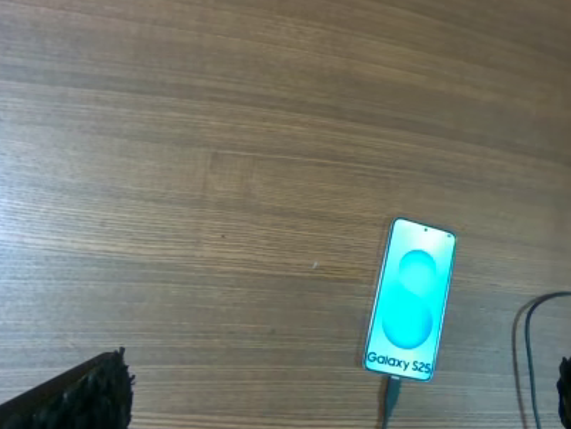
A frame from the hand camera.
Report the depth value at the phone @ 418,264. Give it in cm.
roughly 44.7 centimeters
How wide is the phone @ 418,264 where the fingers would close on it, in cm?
roughly 7.0 centimeters
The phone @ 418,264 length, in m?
roughly 0.144 meters
